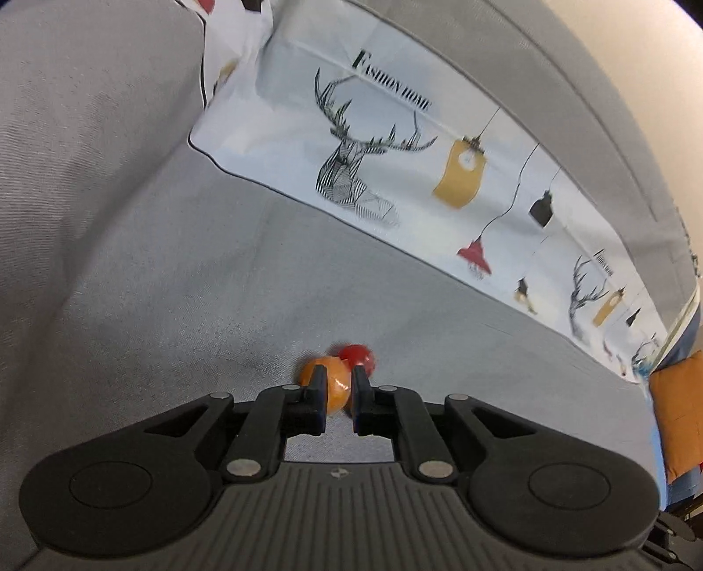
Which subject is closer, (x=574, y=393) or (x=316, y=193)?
(x=316, y=193)

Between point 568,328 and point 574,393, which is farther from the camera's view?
point 568,328

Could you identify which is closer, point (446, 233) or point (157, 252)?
point (157, 252)

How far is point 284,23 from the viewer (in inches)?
12.18

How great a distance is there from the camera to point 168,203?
25.0 centimetres

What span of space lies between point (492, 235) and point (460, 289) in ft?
0.472

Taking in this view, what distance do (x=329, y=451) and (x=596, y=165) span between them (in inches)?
24.99

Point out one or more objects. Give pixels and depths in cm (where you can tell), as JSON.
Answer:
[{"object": "orange fruit", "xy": [333, 382]}, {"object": "orange cushion", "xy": [679, 422]}, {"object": "red fruit", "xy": [357, 357], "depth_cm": 25.3}]

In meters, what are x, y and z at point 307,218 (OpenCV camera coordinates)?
(-0.038, -0.081, 0.345)

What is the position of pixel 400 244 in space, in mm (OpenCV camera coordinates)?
(74, -64, 414)

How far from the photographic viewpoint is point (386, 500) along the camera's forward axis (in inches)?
2.04

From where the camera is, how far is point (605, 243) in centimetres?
53.6

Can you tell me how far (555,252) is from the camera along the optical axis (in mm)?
537

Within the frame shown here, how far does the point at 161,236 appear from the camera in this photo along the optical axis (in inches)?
9.16

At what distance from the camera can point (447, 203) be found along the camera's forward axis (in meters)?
0.450

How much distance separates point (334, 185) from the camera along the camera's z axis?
0.402 meters

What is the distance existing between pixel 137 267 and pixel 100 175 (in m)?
0.088

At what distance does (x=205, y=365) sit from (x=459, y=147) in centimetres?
43.9
